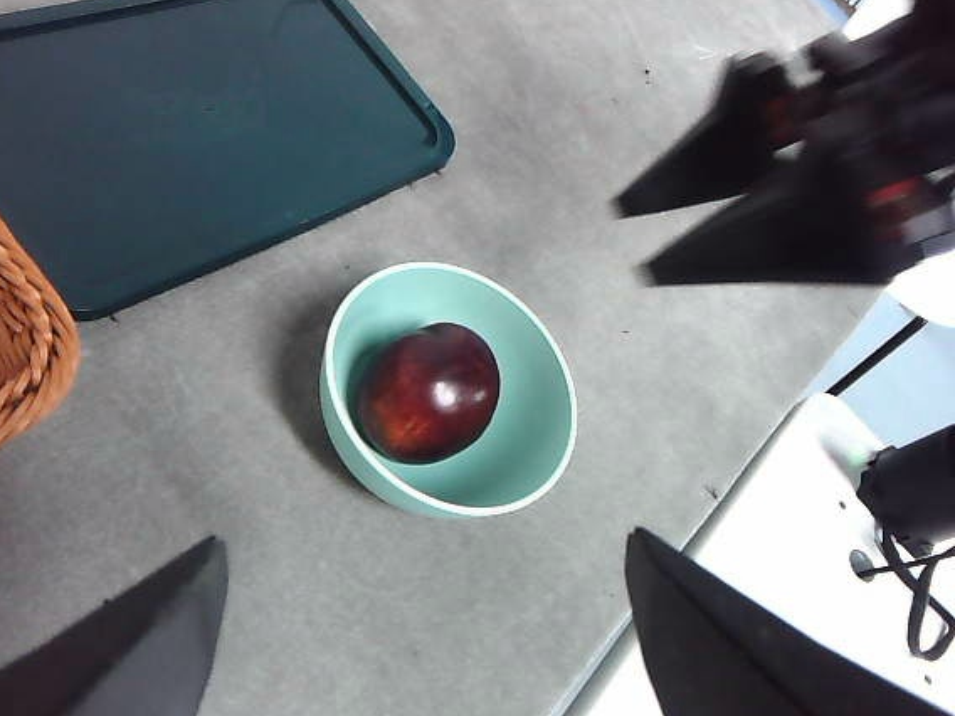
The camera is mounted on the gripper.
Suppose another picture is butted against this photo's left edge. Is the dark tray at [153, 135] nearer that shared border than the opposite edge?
Yes.
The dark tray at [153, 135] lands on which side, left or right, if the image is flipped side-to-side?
Right.
